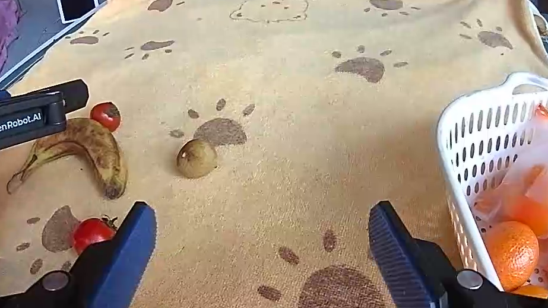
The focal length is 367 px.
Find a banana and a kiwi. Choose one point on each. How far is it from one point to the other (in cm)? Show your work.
Banana: pixel (84, 146), depth: about 26.6 cm
Kiwi: pixel (197, 158), depth: about 24.6 cm
Gap across the image: about 9.6 cm
Depth gap = 26.6 - 24.6 = 2.0 cm
Straight-line distance = sqrt(gap across the image^2 + depth gap^2) = sqrt(9.6^2 + 2.0^2) = 9.8 cm
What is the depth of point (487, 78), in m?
0.291
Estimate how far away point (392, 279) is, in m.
0.091
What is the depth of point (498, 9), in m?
0.380
